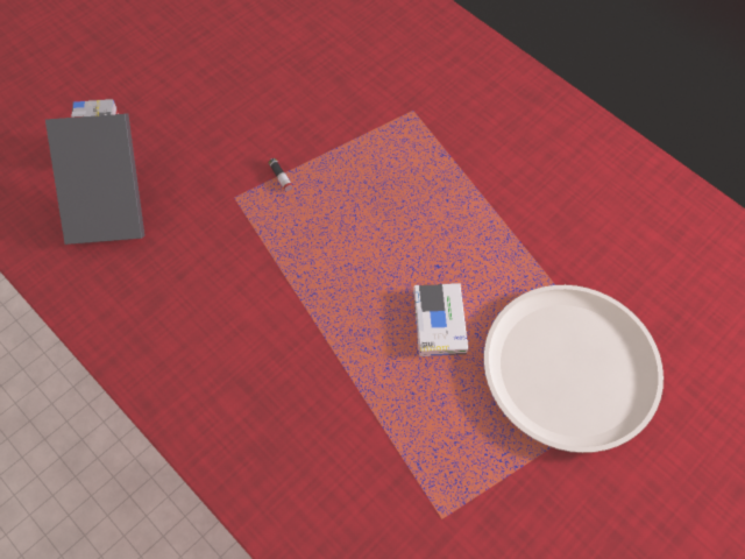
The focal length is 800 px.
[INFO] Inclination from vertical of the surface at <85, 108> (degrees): 90°
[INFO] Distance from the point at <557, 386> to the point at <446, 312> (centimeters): 14 cm
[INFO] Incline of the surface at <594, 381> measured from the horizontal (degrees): 0°
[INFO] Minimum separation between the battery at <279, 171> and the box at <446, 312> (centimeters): 19 cm
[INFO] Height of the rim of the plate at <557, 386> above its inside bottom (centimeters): 1 cm
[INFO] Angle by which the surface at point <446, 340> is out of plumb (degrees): 90°
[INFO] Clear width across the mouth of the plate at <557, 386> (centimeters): 17 cm
